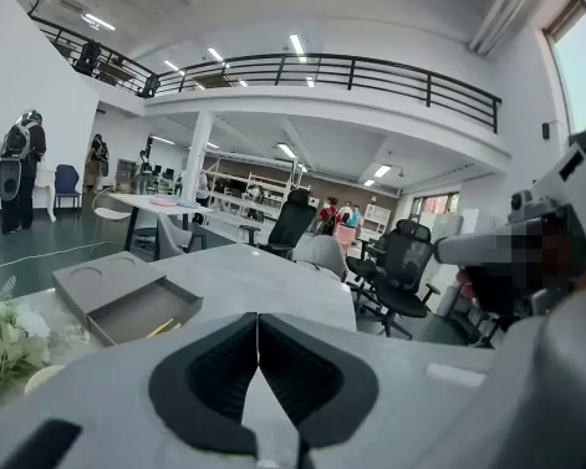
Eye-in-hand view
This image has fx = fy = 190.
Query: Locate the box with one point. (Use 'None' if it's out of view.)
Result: 112,297
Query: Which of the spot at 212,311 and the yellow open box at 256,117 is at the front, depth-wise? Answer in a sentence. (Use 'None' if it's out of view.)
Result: None
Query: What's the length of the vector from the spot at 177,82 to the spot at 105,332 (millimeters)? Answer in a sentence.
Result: The distance separating the spot at 177,82 and the spot at 105,332 is roughly 5633 mm.
